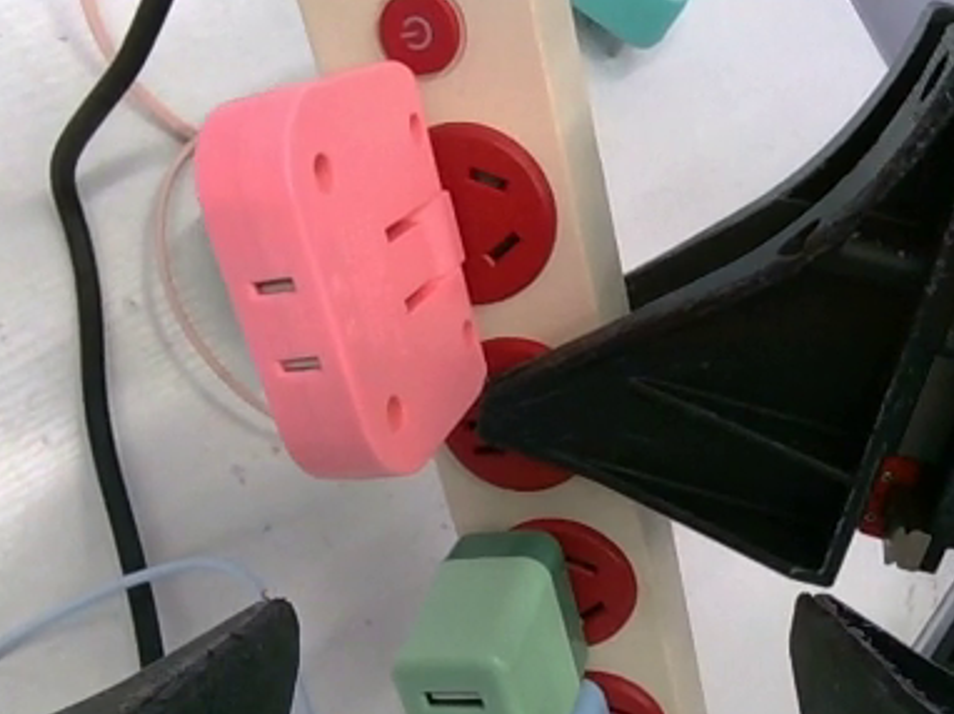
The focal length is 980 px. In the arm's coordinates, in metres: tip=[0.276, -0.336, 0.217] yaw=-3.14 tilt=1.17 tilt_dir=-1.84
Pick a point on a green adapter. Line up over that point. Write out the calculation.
Green adapter: at (488, 677)
Spot straight below the gripper: (408, 629)
Offset right in the image: about 0.012 m
Offset up in the image: about -0.010 m
Image right, in the arm's axes = (cos(yaw), sin(yaw)) = (cos(-3.14), sin(-3.14)) = (-1.000, -0.002)
Image up, in the arm's axes = (-sin(yaw), cos(yaw)) = (0.002, -1.000)
Move = offset right * image right + offset up * image up = 0.012 * (-1.000, -0.002) + (-0.010) * (0.002, -1.000) = (-0.012, 0.010) m
Target = tip + move = (0.276, -0.336) + (-0.012, 0.010) = (0.264, -0.326) m
Distance to move = sqrt((-0.012)^2 + 0.010^2) = 0.016 m
Already lined up (within 0.02 m)? 0.016 < 0.02, so yes
